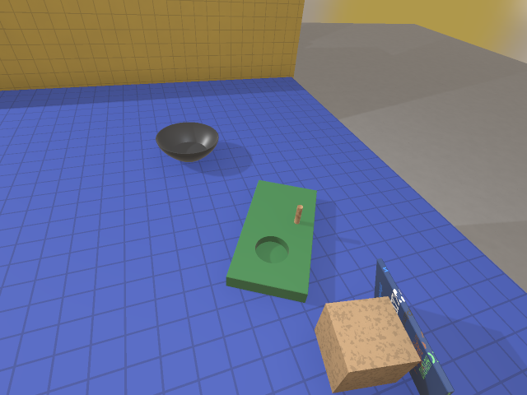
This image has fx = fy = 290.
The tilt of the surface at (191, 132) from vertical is 37 deg.
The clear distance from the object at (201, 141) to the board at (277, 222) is 8.8 cm.
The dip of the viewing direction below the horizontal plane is 42 deg.
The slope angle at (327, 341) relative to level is 90 deg.
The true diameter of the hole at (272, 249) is 3.7 cm.
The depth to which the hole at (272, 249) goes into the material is 1.0 cm.
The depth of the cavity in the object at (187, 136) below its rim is 2.6 cm.
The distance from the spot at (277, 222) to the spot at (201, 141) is 21.7 cm.
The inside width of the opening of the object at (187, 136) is 9.1 cm.
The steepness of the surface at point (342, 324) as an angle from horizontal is 0 deg.
